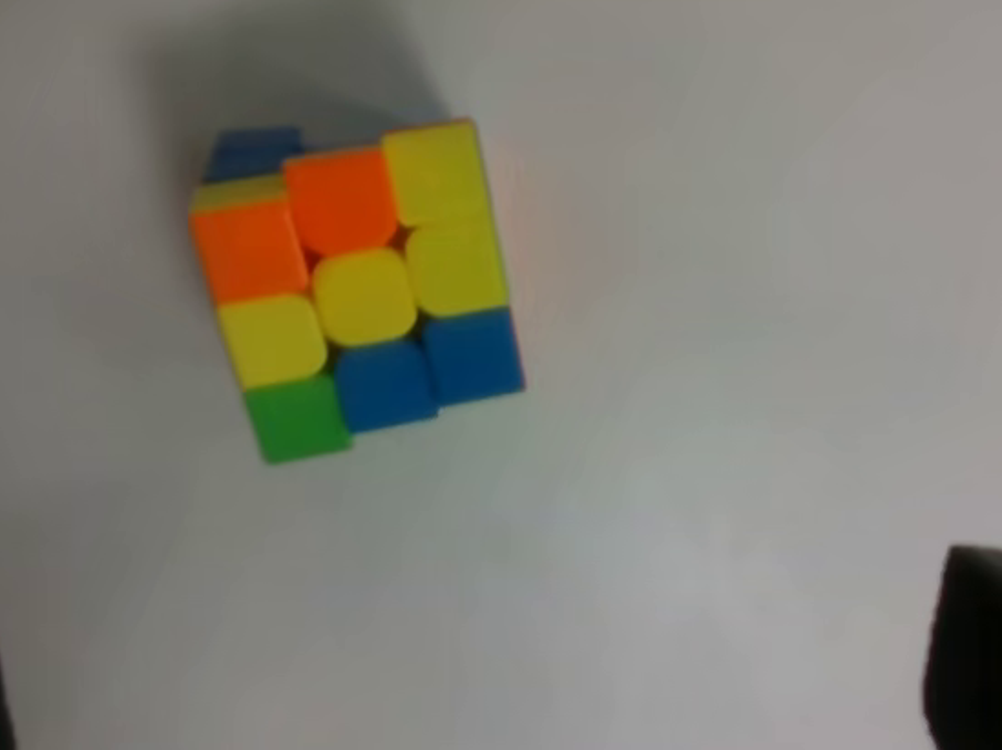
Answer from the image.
- Tell me how wide the puzzle cube at <360, 291> is. (Unit: millimeters) Number only.
= 54
- i need the depth for the white bench at <776, 291>
(Unit: millimeters) Number only.
= 287
- Depth to the puzzle cube at <360, 291>, please. (Unit: millimeters) Number only.
= 214
